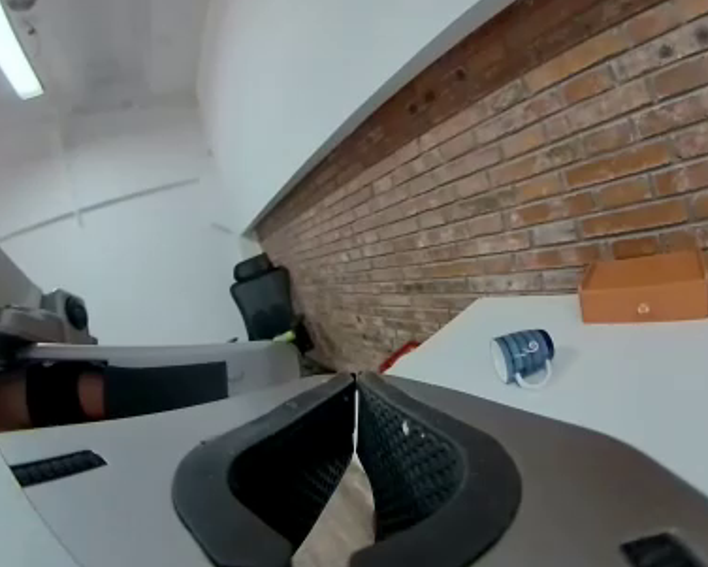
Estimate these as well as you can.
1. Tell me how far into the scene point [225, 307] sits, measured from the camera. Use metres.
2.693 m
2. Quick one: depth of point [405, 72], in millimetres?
594 mm
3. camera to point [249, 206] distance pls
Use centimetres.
202.0 cm
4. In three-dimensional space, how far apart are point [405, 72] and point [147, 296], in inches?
109.8 in
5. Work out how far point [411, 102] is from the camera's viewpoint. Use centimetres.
74.1 cm
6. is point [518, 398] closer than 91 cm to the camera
Yes
